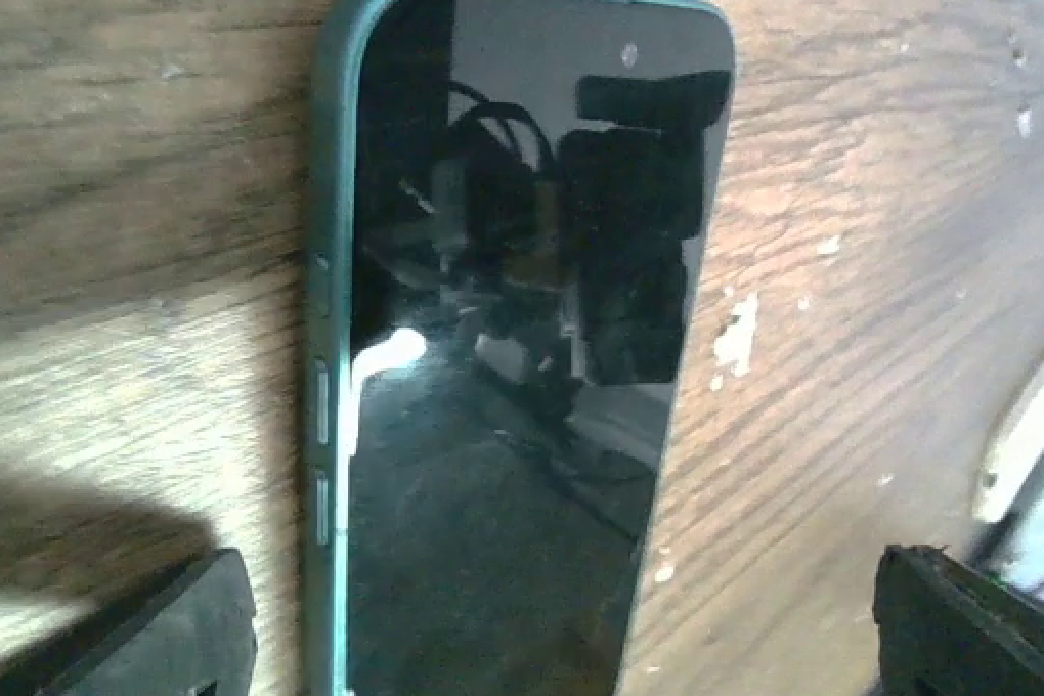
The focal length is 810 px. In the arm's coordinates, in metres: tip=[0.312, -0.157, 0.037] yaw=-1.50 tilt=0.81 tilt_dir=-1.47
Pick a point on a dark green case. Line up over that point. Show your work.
Dark green case: pixel (330, 361)
Spot straight below the gripper: (439, 516)
Gap right in the image ~ -0.013 m
Gap up in the image ~ 0.029 m
Image right, in the arm's axes = (cos(yaw), sin(yaw)) = (cos(-1.50), sin(-1.50)) = (0.071, -0.997)
Image up, in the arm's axes = (-sin(yaw), cos(yaw)) = (0.997, 0.071)
Move = gap right * image right + gap up * image up = -0.013 * (0.071, -0.997) + 0.029 * (0.997, 0.071) = (0.028, 0.015) m
New position = tip + move = (0.312, -0.157) + (0.028, 0.015) = (0.340, -0.142) m
Length of the move = sqrt(0.028**2 + 0.015**2) = 0.032 m
Lined up before moving (within 0.02 m)? 0.032 >= 0.02, so no
